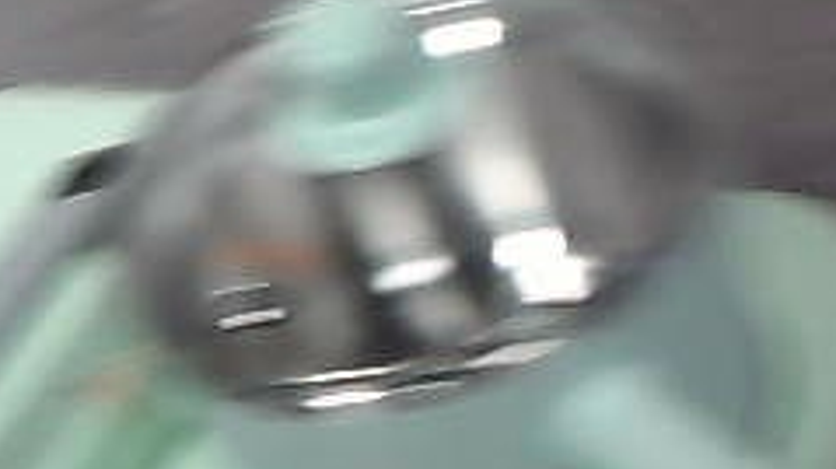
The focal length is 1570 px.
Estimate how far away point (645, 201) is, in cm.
35.0
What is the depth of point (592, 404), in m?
0.341
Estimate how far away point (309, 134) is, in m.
0.381
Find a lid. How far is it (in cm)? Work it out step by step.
Pixel: (438, 159)
Edges: (131, 275), (698, 86)
Apparent span = sqrt((698 - 131)**2 + (275 - 86)**2) = 598 px
Physical span ~ 14.5 cm
Distance = focal length * physical span / apparent span = 1570 * 14.5 / 598 = 38.1 cm
